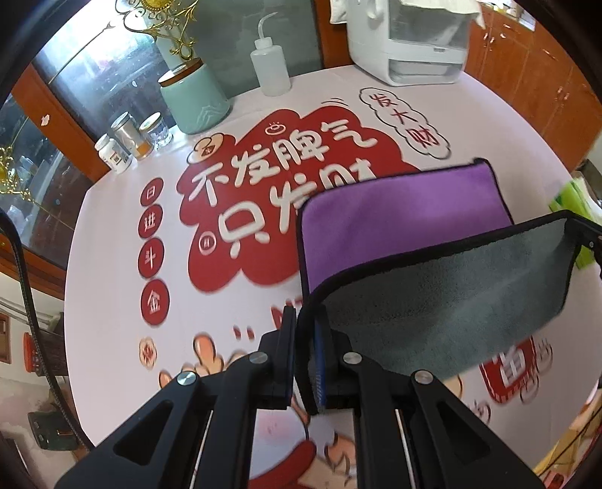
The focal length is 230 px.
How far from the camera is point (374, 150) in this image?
11.44 inches

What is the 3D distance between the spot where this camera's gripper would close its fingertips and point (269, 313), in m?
0.107

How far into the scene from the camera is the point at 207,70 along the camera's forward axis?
11.41 inches

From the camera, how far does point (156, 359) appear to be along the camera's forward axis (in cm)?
22.7

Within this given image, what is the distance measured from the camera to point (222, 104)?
1.173ft

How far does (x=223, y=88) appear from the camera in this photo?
16.60 inches

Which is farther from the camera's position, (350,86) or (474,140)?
(350,86)

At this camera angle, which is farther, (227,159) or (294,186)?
(227,159)

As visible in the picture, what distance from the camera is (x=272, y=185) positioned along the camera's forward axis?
0.958 feet

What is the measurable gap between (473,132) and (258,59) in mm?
413

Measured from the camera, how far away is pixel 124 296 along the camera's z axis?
0.269 metres

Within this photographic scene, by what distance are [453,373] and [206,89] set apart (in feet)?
1.757

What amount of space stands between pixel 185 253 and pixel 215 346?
0.127 meters

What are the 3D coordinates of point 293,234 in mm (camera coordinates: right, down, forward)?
(-7, -22, 260)

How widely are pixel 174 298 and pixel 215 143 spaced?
26.9 centimetres

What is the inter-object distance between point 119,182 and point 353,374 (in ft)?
1.836

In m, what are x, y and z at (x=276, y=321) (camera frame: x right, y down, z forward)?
(-0.023, 0.067, 0.227)

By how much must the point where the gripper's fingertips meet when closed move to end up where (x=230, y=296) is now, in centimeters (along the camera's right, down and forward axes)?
(-7.5, 1.1, 11.3)

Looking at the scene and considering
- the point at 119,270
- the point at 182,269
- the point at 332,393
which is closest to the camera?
the point at 332,393

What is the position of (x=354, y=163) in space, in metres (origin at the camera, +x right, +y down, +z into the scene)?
(0.075, -0.122, 0.286)

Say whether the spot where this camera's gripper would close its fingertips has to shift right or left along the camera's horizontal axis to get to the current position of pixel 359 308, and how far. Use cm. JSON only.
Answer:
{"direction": "right", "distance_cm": 3.4}

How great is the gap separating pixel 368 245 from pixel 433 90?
42.1 centimetres

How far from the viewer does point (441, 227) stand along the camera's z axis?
226mm

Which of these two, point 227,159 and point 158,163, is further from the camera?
point 158,163

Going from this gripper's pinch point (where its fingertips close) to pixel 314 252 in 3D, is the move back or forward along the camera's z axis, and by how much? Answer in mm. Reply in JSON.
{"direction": "forward", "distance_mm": 112}

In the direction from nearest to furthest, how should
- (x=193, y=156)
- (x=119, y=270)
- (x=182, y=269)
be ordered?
(x=182, y=269), (x=119, y=270), (x=193, y=156)

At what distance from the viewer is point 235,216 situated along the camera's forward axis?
11.15 inches
